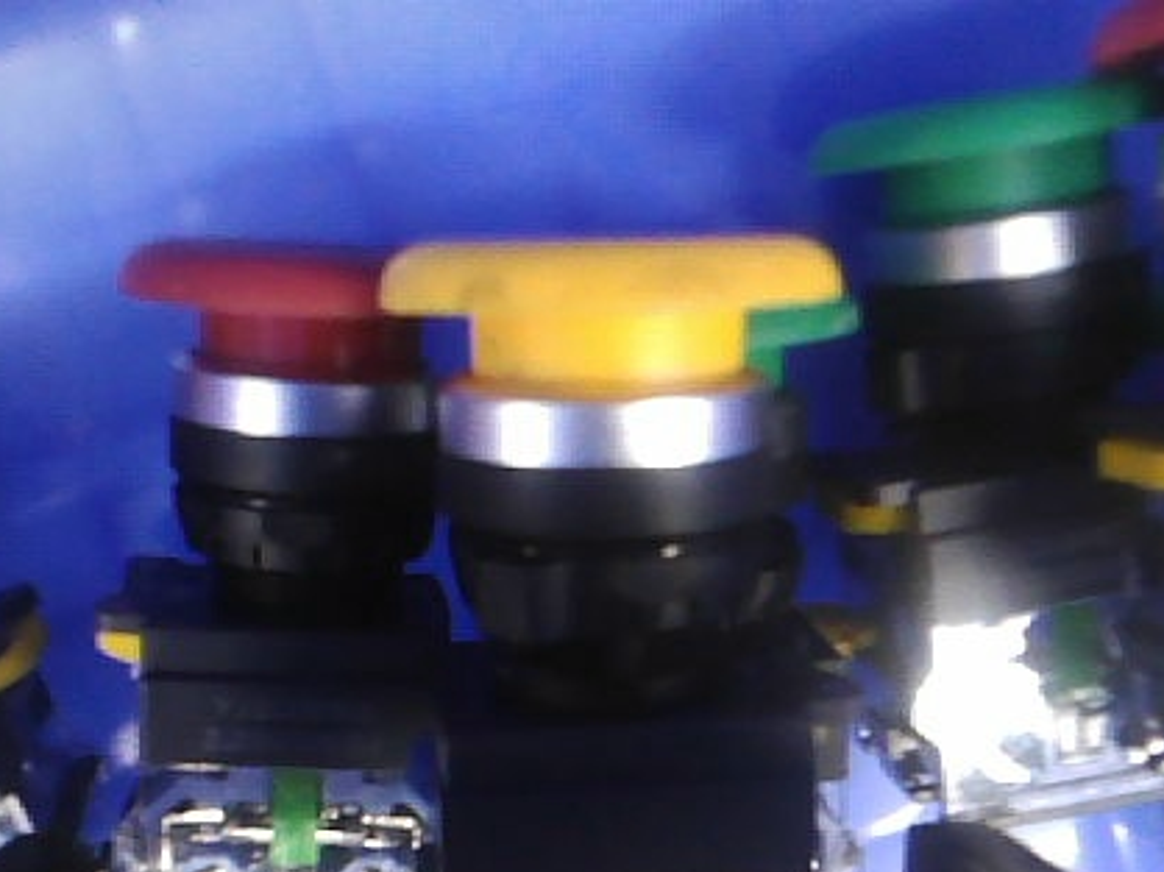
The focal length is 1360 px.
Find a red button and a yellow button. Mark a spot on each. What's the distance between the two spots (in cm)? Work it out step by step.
Red button: pixel (288, 313), depth ≈ 13.3 cm
Yellow button: pixel (572, 318), depth ≈ 10.9 cm
Gap in the image plane ≈ 2.7 cm
Depth gap = 13.3 - 10.9 = 2.4 cm
Total distance = √(gap in the image plane² + depth gap²) = √(2.7² + 2.4²) = 3.6 cm
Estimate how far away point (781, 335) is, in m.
0.14
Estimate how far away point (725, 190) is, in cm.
16.7
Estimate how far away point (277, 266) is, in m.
0.13
